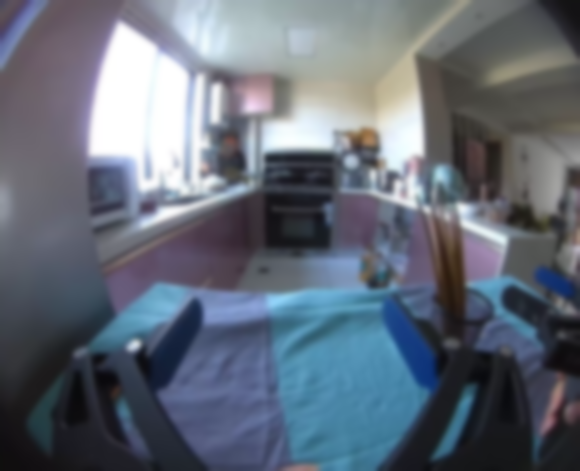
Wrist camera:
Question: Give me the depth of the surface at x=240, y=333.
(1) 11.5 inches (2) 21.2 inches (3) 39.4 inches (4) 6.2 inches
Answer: (1) 11.5 inches

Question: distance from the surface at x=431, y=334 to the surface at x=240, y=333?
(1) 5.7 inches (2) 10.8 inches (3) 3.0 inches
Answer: (2) 10.8 inches

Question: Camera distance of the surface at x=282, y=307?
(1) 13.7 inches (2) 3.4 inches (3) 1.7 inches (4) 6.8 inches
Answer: (1) 13.7 inches

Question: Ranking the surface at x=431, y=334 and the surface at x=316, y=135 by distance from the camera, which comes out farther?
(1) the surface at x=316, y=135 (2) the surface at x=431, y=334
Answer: (1) the surface at x=316, y=135

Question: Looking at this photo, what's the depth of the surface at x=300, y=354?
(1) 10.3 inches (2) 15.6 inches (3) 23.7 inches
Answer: (1) 10.3 inches

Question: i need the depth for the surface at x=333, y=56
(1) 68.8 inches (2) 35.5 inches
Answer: (1) 68.8 inches

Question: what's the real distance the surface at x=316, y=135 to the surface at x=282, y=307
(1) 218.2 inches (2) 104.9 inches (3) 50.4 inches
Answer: (2) 104.9 inches

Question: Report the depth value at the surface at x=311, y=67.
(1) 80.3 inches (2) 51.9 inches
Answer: (1) 80.3 inches

